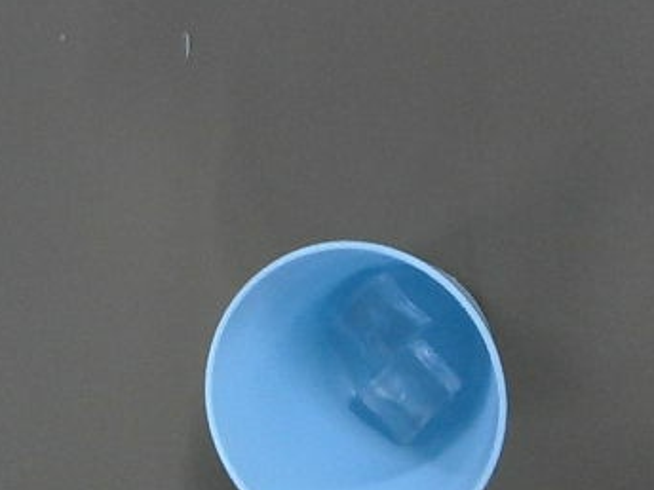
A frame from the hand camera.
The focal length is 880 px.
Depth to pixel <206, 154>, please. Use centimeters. 31.8cm.
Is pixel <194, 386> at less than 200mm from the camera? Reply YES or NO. NO.
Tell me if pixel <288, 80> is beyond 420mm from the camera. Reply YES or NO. NO.
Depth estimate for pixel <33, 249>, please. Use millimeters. 338mm.
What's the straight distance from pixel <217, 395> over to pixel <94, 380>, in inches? 4.6in.
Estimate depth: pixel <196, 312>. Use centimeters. 32.1cm.
